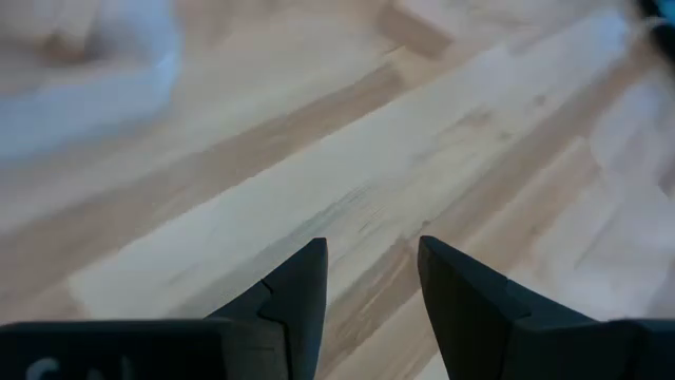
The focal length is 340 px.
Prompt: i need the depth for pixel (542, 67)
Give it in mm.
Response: Pixel (542, 67) sits 379 mm from the camera.

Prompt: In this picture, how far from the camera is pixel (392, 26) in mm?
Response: The scene depth at pixel (392, 26) is 305 mm.

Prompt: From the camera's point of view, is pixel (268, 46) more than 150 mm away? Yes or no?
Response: Yes

